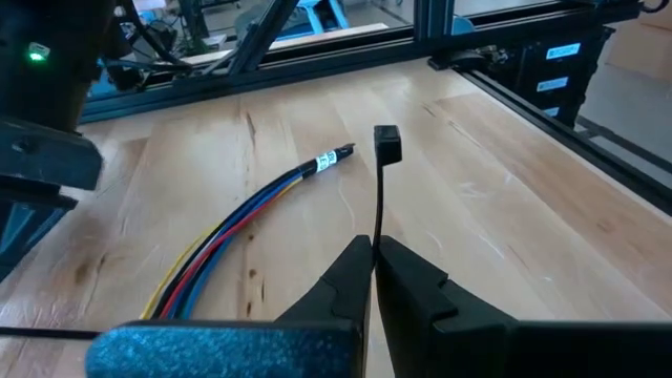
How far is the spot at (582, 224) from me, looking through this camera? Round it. 18 cm
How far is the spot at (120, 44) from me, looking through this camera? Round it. 34 cm
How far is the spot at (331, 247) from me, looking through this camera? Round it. 19 cm
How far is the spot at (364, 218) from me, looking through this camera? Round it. 21 cm
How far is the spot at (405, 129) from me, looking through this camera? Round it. 28 cm
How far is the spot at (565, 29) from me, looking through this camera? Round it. 40 cm
